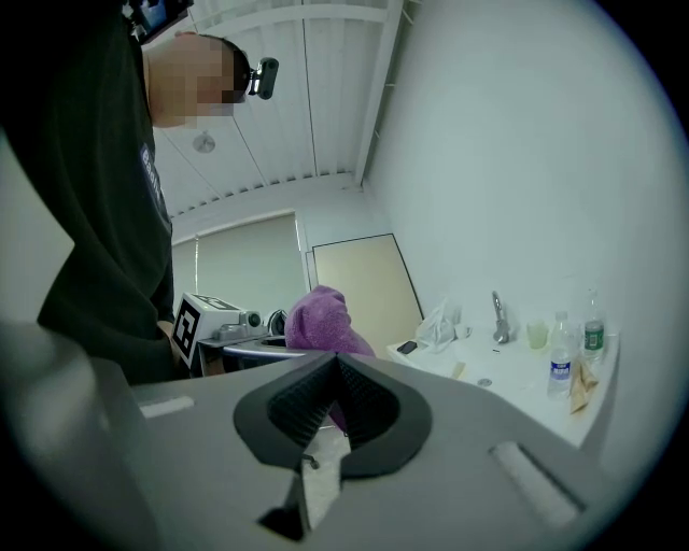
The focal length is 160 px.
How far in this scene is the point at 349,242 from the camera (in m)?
1.762

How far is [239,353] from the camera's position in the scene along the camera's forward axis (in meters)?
0.120

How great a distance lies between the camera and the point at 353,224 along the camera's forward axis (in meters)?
2.146

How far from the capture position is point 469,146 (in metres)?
0.575

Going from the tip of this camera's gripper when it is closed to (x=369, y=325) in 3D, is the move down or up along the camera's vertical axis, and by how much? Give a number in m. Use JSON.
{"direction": "down", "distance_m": 0.415}

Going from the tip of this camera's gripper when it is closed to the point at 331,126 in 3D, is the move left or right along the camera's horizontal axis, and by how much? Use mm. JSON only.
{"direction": "left", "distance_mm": 133}

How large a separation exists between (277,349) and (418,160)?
56.60 inches

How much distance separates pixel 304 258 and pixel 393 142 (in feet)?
5.477

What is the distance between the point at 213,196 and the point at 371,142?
2409 millimetres

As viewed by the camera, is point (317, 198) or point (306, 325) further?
point (317, 198)

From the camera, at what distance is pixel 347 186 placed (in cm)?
227.2

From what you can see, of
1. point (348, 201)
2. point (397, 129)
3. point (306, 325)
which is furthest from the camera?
point (348, 201)

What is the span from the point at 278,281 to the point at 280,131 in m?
1.850

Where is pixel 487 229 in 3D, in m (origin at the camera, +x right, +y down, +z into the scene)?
(0.719, -0.220, 0.644)

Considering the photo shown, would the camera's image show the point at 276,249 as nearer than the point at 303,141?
No

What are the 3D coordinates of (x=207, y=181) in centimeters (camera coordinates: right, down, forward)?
(-186.6, -126.5, 165.7)

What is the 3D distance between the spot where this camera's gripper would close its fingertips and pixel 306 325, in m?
0.043

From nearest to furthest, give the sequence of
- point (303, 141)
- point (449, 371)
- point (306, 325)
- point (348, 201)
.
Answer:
1. point (306, 325)
2. point (449, 371)
3. point (303, 141)
4. point (348, 201)

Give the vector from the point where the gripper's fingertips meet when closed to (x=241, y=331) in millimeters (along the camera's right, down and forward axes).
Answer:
(-114, 16, 62)

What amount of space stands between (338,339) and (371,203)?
228.2 cm

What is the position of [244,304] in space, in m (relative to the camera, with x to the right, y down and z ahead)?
(-1.386, 0.429, 2.065)

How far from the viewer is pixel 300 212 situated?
2224 mm

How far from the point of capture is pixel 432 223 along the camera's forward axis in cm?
108.4

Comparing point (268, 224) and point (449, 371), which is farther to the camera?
point (268, 224)

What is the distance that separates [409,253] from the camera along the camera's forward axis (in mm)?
1510

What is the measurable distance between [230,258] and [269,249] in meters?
0.674

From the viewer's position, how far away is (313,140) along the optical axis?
5.281ft
